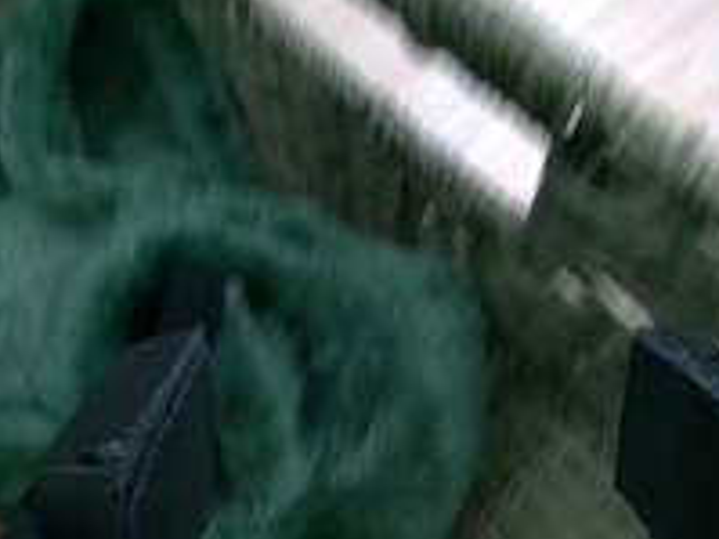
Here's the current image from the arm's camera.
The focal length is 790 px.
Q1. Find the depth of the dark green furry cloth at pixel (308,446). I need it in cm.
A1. 17.3 cm.

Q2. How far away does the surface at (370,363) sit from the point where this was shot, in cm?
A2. 17.7 cm.

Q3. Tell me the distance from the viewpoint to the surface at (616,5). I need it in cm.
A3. 27.5 cm.

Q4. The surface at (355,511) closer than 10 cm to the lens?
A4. Nope.

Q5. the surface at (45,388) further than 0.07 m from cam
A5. Yep.

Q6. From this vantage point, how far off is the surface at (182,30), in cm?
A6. 21.1 cm.

